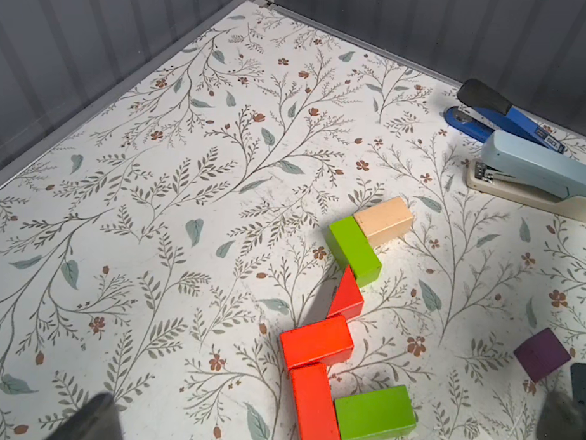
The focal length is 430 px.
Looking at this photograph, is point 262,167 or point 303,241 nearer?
point 303,241

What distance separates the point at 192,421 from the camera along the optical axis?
371 mm

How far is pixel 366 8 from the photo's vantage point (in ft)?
2.222

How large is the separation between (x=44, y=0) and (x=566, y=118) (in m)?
0.716

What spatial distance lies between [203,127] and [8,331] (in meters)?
0.276

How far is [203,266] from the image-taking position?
0.443m

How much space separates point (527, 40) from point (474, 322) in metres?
0.402

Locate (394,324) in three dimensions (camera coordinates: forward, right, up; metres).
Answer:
(0.414, 0.099, -0.091)

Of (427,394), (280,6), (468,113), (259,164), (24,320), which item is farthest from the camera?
(280,6)

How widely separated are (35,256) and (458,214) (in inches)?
17.53

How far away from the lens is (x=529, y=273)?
44.3 centimetres

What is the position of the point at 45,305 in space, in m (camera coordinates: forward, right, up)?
(0.419, -0.223, -0.069)

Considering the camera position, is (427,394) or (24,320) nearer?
(427,394)

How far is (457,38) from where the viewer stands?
624mm

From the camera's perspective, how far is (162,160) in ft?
1.679

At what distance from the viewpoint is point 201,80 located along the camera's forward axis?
590 millimetres

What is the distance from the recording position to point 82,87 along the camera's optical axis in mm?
564

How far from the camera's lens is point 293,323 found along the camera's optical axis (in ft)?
1.360

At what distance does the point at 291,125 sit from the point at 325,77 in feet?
0.354

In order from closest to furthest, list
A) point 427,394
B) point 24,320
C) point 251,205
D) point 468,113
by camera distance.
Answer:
point 427,394 < point 24,320 < point 251,205 < point 468,113

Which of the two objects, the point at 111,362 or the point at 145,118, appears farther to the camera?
the point at 145,118

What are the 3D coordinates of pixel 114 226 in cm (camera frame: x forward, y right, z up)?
(46.3, -18.3, -0.4)

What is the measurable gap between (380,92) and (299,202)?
0.721 ft
